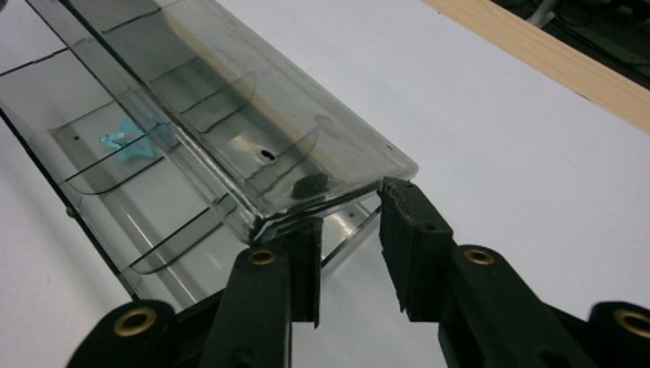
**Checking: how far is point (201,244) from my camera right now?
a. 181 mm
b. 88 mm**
a.

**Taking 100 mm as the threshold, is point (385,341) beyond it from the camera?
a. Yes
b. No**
a.

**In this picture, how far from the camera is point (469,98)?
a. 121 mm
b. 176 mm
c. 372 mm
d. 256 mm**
d.

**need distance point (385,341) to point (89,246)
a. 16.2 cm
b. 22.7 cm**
a.

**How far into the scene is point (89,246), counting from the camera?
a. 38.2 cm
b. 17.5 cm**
b.

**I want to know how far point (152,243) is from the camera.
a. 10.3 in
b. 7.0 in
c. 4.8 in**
b.

